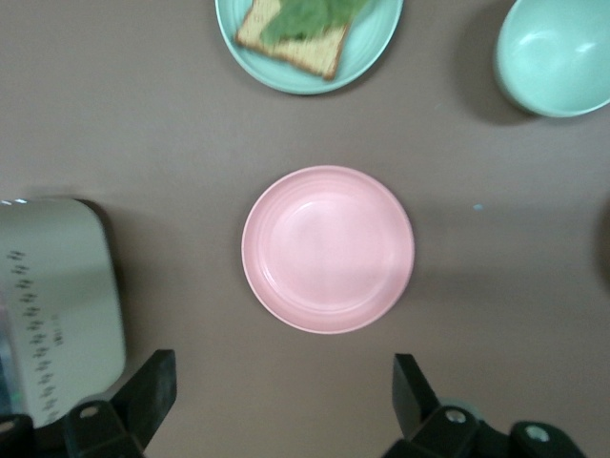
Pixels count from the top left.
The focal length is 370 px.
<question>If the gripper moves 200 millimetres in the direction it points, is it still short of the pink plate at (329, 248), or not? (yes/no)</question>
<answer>Yes.</answer>
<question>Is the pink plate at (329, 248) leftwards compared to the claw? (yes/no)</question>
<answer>No.</answer>
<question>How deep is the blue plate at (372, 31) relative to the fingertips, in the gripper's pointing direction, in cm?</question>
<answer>26.2 centimetres ahead.</answer>
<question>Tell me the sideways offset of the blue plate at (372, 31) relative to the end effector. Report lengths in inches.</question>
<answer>Around 3.2 inches to the right.</answer>
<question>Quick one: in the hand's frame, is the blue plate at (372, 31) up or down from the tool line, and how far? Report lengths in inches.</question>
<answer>You'd move 10.3 inches up.</answer>
